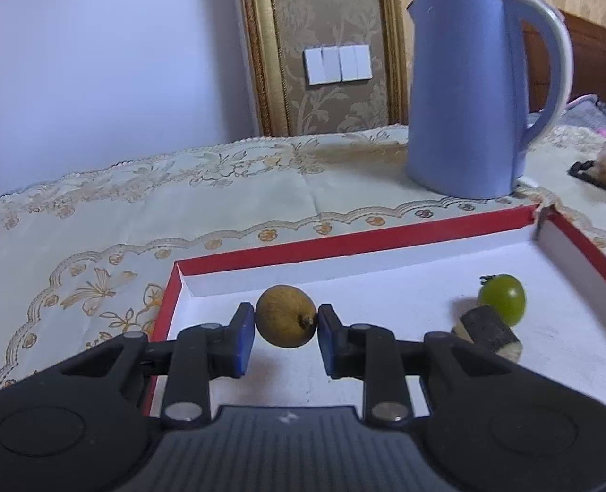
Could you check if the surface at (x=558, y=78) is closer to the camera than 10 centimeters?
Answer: No
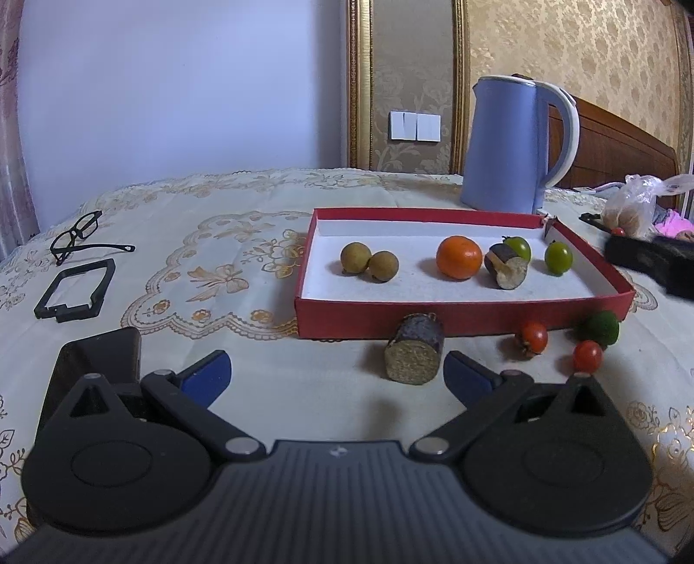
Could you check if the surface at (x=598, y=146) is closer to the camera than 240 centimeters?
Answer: Yes
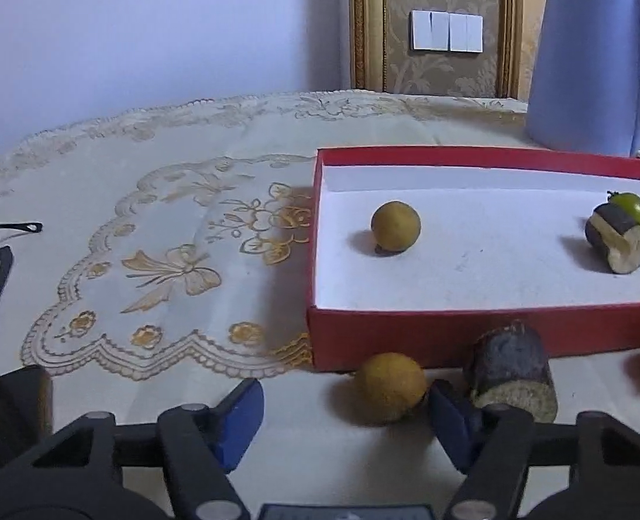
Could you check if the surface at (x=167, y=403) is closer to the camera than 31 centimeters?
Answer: Yes
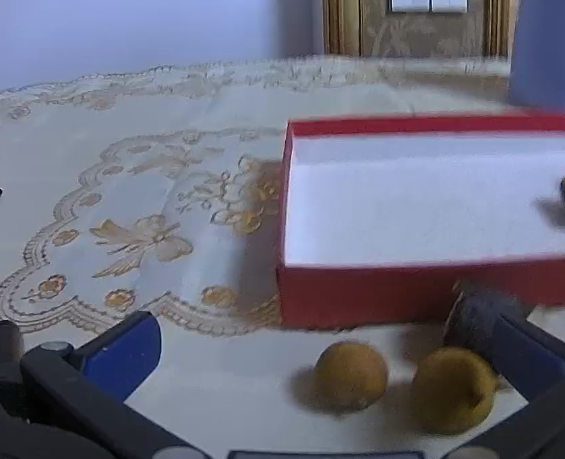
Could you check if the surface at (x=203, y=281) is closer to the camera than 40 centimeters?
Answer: Yes
